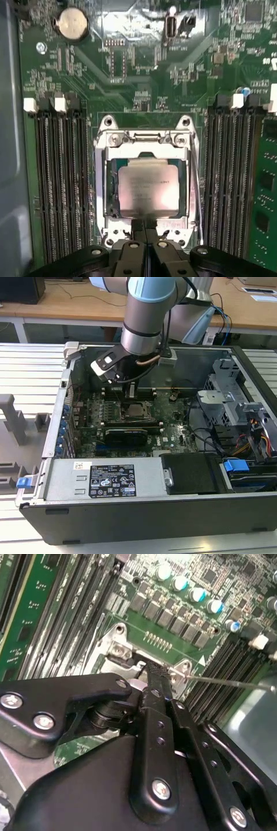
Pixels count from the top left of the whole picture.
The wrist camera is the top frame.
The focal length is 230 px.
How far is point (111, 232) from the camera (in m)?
0.17
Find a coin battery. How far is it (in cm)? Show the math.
Pixel: (71, 25)
Edge pixels: (61, 11), (83, 37)
Apparent size = sqrt((83 - 61)**2 + (37 - 11)**2) = 34 px
Actual size ~ 2.2 cm
Depth = focal length * actual size / apparent size = 230 * 2.2 / 34 = 14.9 cm
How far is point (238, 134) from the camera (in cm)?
16.2
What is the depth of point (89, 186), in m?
0.17
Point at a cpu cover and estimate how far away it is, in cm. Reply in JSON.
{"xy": [148, 154], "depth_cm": 16.3}
